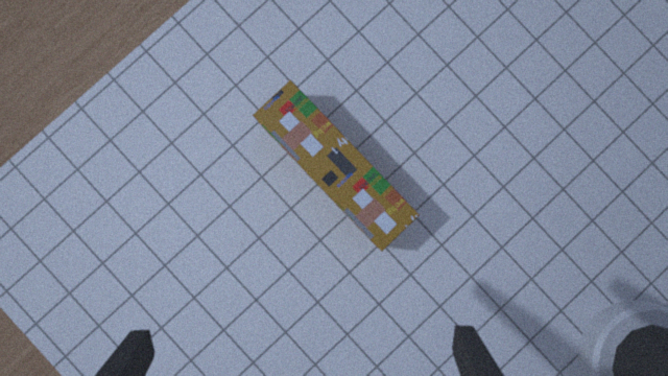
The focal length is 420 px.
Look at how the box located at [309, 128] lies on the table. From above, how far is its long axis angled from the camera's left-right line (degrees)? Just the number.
46
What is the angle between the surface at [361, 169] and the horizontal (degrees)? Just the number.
0
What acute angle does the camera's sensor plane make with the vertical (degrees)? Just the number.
88
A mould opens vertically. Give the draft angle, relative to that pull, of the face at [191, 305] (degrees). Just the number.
90
